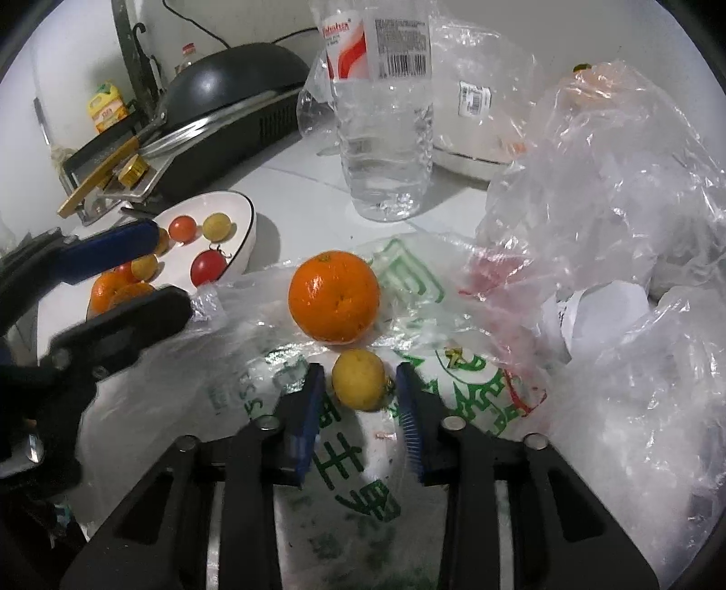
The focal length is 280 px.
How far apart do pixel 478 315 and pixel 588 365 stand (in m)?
0.064

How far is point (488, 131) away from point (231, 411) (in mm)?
271

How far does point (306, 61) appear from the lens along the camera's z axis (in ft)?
1.375

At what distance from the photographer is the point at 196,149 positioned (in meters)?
0.244

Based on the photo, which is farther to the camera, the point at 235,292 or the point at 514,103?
the point at 514,103

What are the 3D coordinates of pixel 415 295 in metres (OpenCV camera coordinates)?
(0.030, 0.000, 0.144)

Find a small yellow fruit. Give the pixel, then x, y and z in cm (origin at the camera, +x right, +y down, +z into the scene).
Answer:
[359, 379], at (0.0, 3.4, 11.0)

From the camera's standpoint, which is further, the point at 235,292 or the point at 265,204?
the point at 265,204

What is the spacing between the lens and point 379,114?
0.142 m

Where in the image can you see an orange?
[334,296]

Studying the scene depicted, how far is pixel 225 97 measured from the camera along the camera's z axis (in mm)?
289

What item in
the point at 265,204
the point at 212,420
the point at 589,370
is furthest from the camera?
the point at 265,204

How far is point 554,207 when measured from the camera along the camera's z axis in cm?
9.4

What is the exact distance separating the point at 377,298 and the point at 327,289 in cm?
2.4

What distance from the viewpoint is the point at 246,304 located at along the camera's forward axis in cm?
13.3

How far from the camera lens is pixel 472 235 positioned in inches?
7.33

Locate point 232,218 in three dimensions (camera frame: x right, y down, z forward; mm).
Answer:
(-106, -65, 212)

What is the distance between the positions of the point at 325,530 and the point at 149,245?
0.489 ft

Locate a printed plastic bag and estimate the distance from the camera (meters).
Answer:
[363,477], 0.101 meters

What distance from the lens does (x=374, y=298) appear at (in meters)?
0.125

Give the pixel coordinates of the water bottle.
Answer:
(386, 114)
